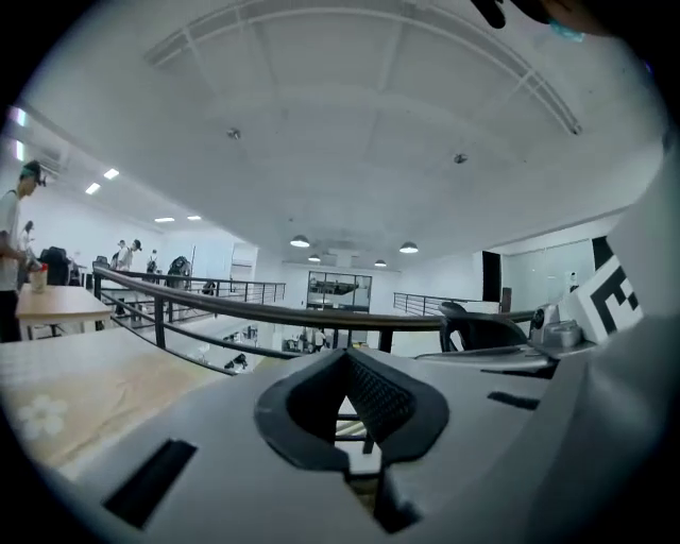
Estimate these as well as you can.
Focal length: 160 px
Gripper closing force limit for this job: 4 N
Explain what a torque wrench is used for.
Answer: A torque wrench is used to tighten a bolt or nut to a specific torque.
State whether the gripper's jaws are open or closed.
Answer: Partly open
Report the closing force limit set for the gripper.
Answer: The closing force limit is 4 N.
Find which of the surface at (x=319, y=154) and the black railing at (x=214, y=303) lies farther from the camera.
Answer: The surface at (x=319, y=154) lies farther out.
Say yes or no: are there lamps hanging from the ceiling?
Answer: Yes
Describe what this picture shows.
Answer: A fisheye view past a gripper with dark, textured jaws shows a bright white indoor space with dark railings, light wooden tables, hanging lamps and several people on the left.
